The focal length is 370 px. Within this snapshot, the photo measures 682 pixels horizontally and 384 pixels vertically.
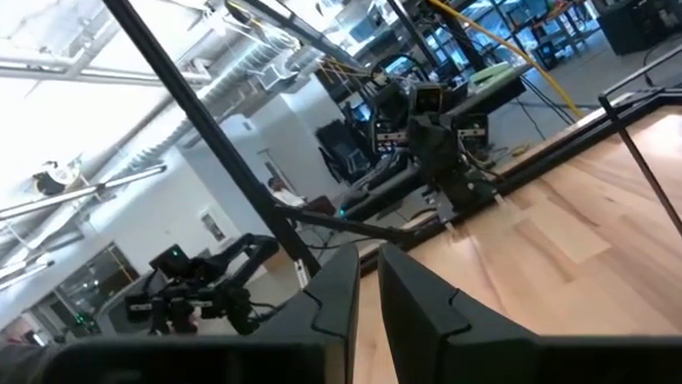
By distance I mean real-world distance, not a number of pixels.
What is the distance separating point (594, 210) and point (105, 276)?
573.1cm

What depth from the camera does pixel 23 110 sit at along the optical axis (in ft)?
10.94

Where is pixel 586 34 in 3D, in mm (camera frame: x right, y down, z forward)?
(3435, -2203, 5162)

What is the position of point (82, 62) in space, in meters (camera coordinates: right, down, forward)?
(-2.110, -1.053, 2.975)

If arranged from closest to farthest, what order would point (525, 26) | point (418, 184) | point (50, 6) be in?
point (418, 184), point (50, 6), point (525, 26)

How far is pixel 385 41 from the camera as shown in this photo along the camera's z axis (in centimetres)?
510.9

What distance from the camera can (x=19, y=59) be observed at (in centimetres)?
267.4

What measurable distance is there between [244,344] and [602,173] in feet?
2.18

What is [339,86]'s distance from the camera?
17.308 ft

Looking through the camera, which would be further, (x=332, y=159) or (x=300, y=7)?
(x=332, y=159)

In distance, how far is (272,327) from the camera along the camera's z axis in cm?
6.1

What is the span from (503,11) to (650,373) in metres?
6.32

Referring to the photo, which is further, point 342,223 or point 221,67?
point 221,67

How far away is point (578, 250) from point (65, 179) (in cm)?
543.8

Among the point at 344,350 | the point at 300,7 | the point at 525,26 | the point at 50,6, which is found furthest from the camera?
the point at 525,26

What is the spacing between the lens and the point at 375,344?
20.83 inches

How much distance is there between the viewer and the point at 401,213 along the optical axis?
115.7cm

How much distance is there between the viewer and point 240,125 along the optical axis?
523.1 centimetres

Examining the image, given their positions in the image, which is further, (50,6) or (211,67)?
(211,67)

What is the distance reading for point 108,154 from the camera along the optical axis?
4.82 meters

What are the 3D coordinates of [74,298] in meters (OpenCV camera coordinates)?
(-3.548, 1.418, 4.818)

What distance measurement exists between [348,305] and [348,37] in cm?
543.3

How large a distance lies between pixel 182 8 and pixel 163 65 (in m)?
3.48
